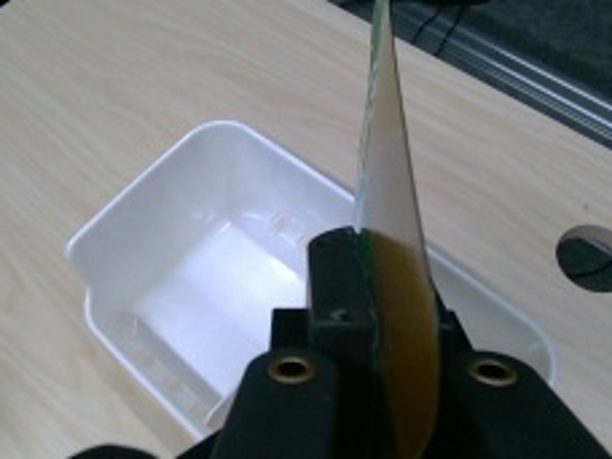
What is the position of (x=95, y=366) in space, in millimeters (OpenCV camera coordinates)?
(-137, 89, 376)

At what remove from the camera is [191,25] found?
0.513 metres

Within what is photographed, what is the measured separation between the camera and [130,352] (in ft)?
1.166

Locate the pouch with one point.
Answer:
(387, 202)

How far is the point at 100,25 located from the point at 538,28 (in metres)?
1.175

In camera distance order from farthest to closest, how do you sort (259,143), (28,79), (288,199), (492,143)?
(28,79), (492,143), (288,199), (259,143)

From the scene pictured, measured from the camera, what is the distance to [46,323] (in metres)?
0.392

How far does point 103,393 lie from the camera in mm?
367

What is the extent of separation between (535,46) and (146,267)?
126.1 cm

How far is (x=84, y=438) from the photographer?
13.96 inches

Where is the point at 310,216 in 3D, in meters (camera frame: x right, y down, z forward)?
(0.002, -0.008, 0.368)

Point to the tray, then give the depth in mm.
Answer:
(111, 232), 330 mm

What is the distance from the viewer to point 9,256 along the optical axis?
1.375 feet

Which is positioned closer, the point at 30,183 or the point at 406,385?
the point at 406,385

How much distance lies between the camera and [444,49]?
4.557 feet

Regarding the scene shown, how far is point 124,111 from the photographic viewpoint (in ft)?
1.552

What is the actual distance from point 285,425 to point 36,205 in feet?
1.409

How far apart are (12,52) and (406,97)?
1.146ft

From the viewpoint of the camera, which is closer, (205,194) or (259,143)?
(259,143)
